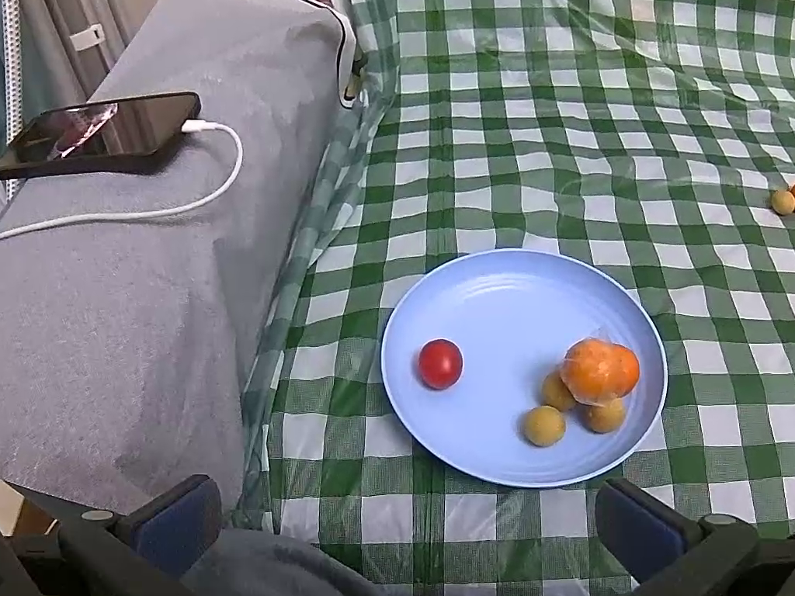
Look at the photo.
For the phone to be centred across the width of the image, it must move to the right.
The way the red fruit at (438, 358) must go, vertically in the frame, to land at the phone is up.
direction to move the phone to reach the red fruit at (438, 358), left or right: right
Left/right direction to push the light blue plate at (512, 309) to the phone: left.
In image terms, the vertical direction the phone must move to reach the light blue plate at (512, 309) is down.
